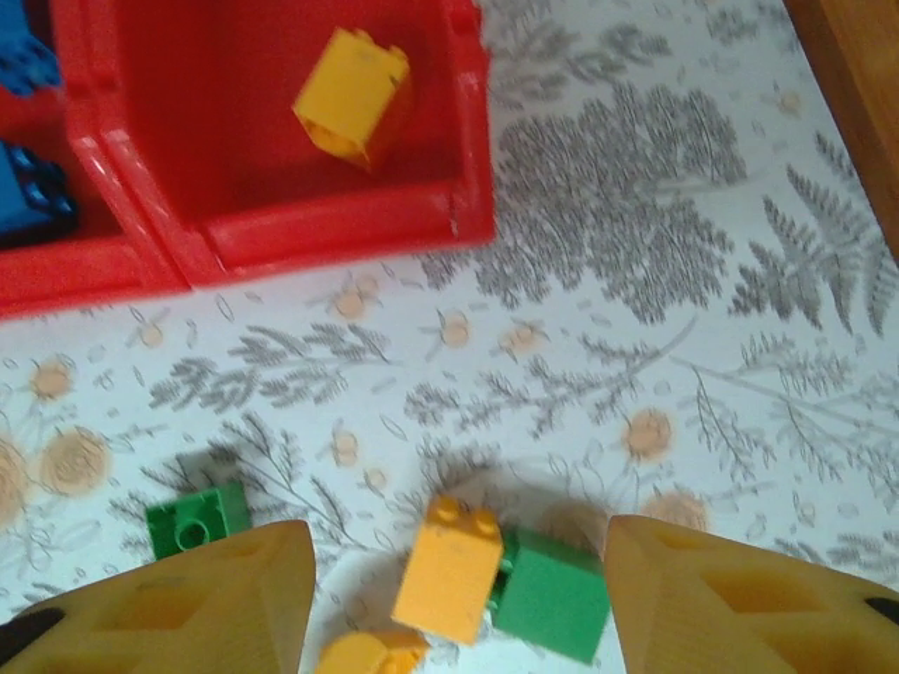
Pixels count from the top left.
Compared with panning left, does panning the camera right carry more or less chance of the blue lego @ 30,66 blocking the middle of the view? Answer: Less
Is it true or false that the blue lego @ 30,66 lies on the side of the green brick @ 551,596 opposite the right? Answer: True
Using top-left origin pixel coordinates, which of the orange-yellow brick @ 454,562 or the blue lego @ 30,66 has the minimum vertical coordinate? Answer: The blue lego
